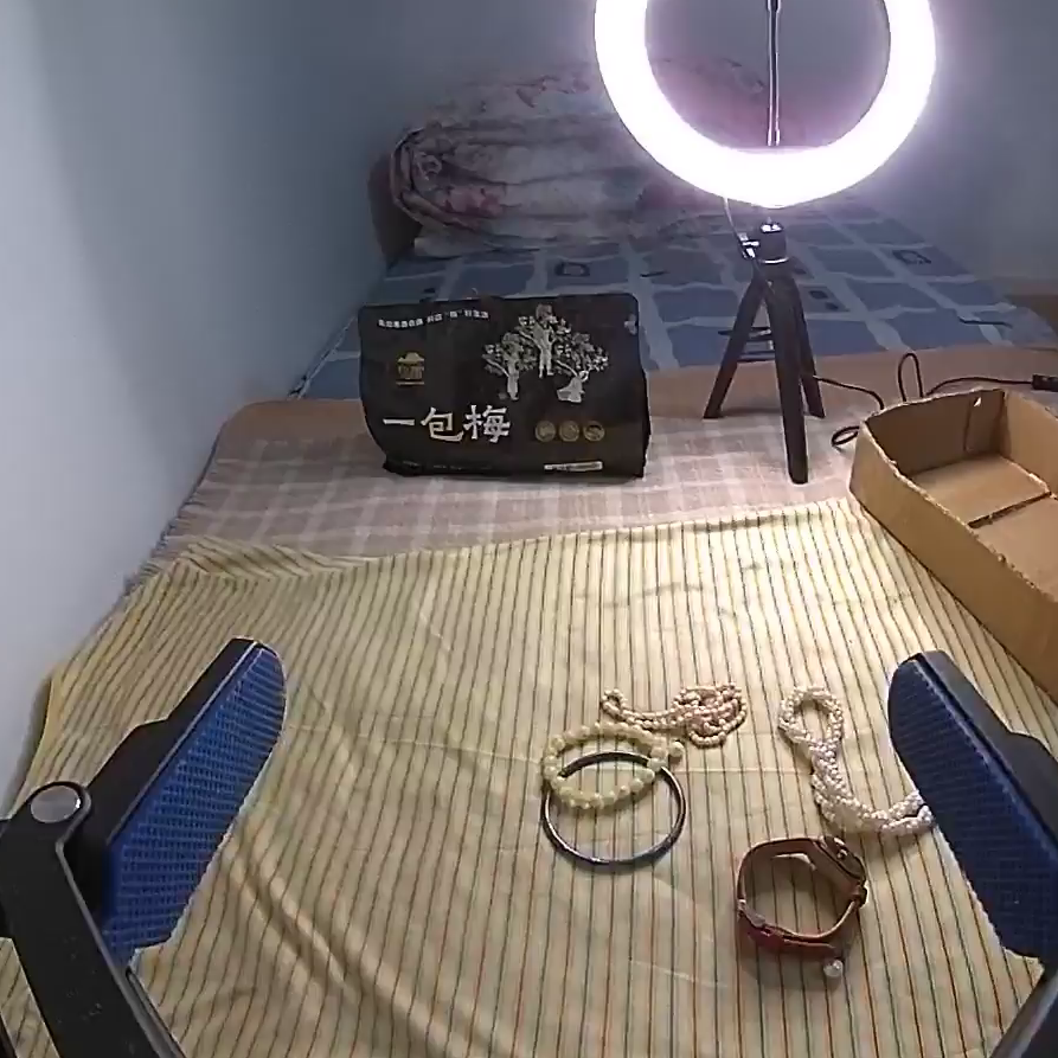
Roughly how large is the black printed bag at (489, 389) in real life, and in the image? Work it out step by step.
True size ≈ 23.9 cm
Edge pixels: (362, 394), (646, 383)
Size in pixels = √((646 - 362)² + (394 - 383)²) = 284 px
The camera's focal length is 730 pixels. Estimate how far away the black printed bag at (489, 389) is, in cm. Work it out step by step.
Depth = focal length · true size / size in pixels = 730 · 23.9 / 284 = 61.4 cm
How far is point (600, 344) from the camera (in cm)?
56.4
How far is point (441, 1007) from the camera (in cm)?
24.3
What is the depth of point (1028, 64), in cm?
150.3
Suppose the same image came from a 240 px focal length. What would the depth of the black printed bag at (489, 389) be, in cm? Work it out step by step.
Depth = focal length · true size / size in pixels = 240 · 23.9 / 284 = 20.2 cm
